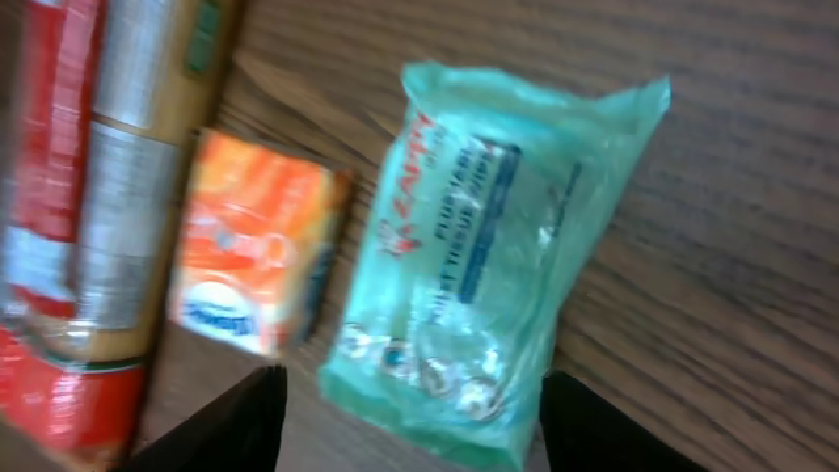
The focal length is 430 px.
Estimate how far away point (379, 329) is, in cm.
14.1
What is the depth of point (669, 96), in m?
0.13
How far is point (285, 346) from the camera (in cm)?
15.2
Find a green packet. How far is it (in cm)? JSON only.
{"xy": [514, 152], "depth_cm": 12.1}
